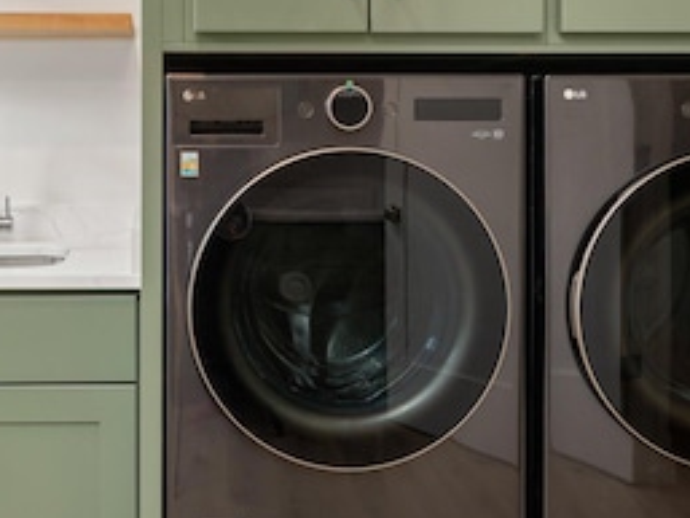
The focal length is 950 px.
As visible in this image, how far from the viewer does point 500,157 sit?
1728 millimetres

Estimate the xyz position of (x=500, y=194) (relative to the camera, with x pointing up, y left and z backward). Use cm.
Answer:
(12, -27, -173)

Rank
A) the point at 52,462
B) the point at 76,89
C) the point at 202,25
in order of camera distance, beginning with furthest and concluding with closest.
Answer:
the point at 76,89, the point at 52,462, the point at 202,25

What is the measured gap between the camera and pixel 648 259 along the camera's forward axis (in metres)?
1.79

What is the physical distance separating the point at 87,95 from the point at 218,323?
43.8 inches

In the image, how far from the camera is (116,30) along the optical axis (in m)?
2.29

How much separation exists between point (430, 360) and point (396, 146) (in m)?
0.39

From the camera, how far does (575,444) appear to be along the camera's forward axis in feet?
5.96

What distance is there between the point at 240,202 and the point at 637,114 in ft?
2.35

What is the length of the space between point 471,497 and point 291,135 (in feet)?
2.38

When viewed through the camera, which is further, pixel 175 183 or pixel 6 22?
pixel 6 22

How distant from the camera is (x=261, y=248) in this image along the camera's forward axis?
168 cm

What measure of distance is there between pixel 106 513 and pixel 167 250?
0.67 meters

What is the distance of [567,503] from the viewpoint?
1833 millimetres

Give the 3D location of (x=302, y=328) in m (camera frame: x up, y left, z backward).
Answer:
(-0.12, 0.08, -1.71)

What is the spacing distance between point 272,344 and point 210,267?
0.18m

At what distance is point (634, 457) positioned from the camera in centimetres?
183

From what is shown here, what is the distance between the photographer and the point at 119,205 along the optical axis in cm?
255

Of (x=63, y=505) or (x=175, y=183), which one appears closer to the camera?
(x=175, y=183)

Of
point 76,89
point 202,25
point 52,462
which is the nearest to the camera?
point 202,25

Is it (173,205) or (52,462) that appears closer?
(173,205)

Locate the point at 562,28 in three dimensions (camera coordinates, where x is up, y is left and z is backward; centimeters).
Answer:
(42, -38, -175)

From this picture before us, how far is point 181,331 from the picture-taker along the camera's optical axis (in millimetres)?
1673
